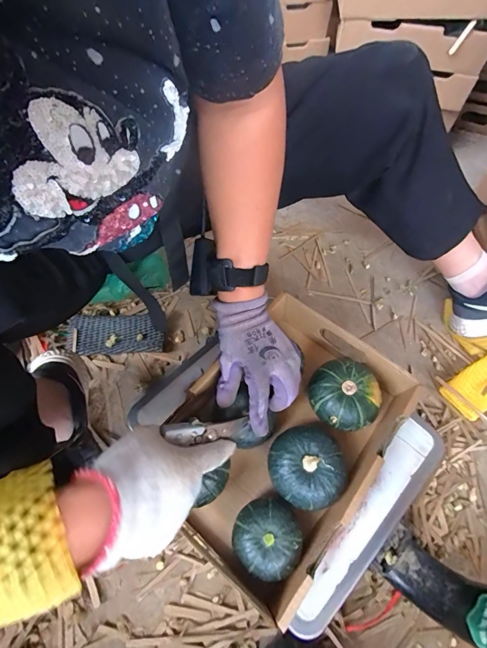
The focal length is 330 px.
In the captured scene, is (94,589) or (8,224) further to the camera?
(94,589)

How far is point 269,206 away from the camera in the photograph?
34.2 centimetres

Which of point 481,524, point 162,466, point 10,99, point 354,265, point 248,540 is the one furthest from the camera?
point 354,265

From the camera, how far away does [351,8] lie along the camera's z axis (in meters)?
0.636

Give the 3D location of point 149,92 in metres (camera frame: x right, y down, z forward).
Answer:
(-0.054, -0.133, 0.191)

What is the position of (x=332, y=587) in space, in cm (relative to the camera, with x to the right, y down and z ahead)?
(9.8, 29.1, 36.8)

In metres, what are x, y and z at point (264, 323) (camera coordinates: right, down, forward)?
(0.024, -0.001, 0.382)

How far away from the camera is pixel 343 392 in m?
0.410

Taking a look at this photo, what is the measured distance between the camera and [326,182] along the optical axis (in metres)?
0.450

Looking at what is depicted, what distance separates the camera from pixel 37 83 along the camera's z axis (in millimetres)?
146

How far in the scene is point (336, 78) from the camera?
37.2cm

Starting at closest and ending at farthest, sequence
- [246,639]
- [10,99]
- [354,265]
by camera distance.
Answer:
[10,99]
[246,639]
[354,265]

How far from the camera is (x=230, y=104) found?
283 millimetres

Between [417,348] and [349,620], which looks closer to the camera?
[349,620]

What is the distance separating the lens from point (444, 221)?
0.463 metres

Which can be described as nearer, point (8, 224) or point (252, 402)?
point (8, 224)

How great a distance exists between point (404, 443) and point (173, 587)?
0.358 metres

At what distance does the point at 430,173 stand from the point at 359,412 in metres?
0.320

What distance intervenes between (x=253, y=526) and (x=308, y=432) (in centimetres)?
11.5

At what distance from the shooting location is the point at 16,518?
0.695 ft

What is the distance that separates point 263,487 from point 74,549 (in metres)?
0.246

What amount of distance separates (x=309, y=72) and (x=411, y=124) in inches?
5.20

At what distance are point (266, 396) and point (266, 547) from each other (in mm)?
149
